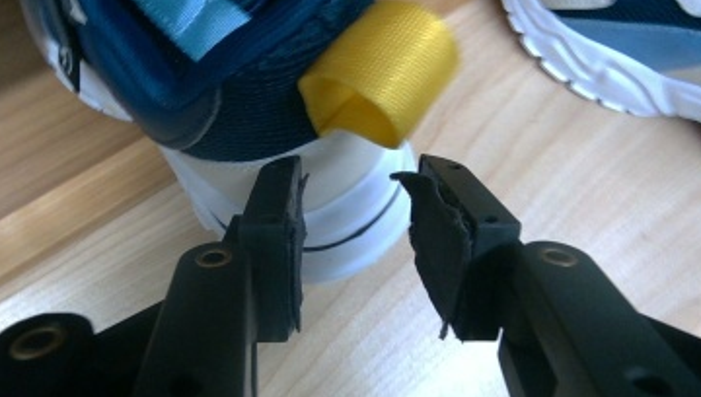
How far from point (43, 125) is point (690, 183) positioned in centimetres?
30.7

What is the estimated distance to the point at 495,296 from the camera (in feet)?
0.281

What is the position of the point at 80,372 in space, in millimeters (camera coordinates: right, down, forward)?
(-38, 24, 57)

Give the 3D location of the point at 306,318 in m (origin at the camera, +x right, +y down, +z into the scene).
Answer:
(-0.018, 0.049, 0.173)

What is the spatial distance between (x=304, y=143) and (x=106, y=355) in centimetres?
8.6

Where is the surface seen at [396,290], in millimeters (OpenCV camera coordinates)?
(19, 40, 182)

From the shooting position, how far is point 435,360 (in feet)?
0.574

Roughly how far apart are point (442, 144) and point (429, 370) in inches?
4.02

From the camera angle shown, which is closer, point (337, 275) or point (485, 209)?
point (485, 209)

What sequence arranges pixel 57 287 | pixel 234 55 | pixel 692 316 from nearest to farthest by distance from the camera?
1. pixel 234 55
2. pixel 57 287
3. pixel 692 316

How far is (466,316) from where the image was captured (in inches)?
3.44

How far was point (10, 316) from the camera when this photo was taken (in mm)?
158

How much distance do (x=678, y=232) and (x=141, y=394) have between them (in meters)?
0.242

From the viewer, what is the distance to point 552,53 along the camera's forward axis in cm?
22.0

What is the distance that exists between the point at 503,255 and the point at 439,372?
0.110 m

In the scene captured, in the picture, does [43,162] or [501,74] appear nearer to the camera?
[43,162]

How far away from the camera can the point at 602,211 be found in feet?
0.676

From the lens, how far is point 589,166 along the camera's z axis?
0.697ft

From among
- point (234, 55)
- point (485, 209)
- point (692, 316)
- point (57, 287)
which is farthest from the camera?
point (692, 316)

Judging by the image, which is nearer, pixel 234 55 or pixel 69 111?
pixel 234 55

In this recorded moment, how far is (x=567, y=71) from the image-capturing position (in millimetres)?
220

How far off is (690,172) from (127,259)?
0.270 meters

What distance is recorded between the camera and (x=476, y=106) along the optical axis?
0.214m
